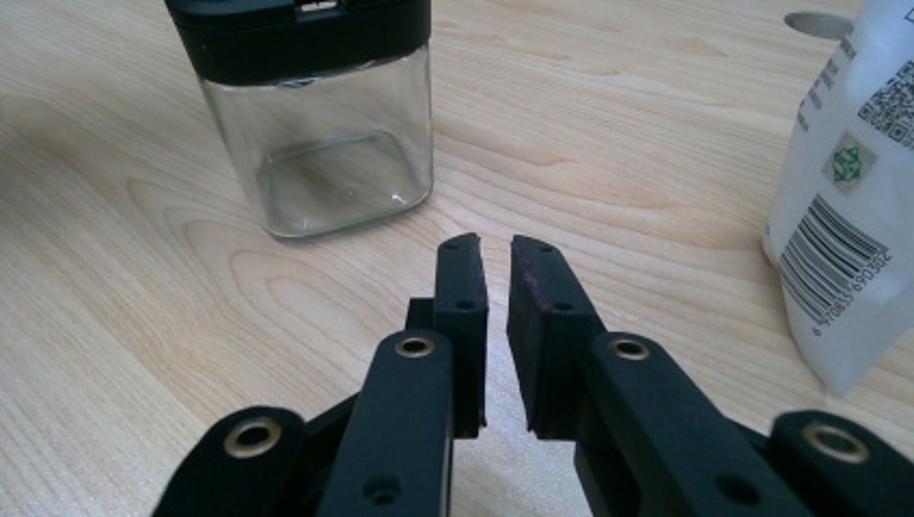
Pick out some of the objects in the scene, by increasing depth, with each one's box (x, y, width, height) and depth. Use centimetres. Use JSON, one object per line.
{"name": "clear container black lid", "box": [166, 0, 265, 86], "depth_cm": 11.8}
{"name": "white plastic bag", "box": [763, 0, 151, 396], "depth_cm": 12.7}

